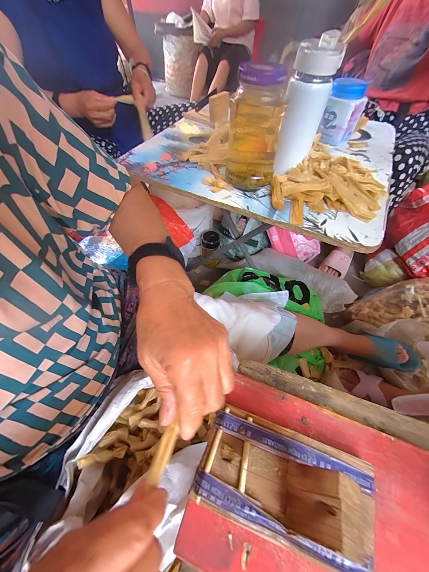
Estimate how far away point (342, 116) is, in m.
0.509
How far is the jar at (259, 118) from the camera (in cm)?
38.9
